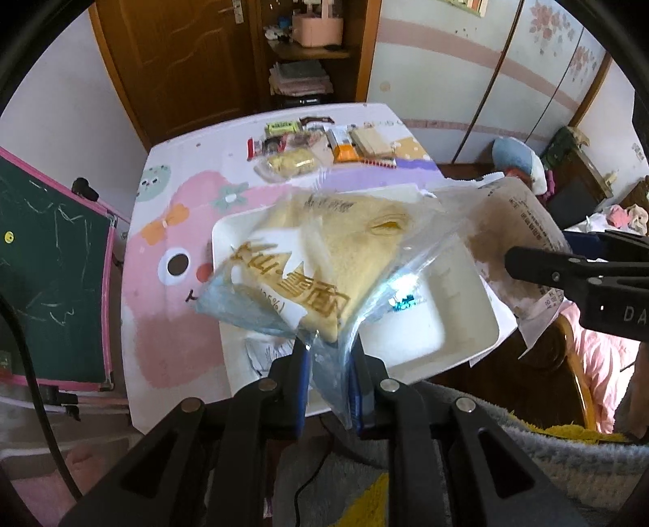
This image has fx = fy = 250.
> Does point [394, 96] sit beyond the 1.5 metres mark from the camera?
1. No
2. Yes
1
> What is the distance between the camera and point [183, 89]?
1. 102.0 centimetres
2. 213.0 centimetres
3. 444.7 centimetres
1
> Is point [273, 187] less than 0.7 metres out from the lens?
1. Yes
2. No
1
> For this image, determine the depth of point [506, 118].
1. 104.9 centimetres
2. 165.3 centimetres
1
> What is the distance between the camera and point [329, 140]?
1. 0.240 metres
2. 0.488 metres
2
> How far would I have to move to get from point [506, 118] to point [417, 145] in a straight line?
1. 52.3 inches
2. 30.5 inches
1
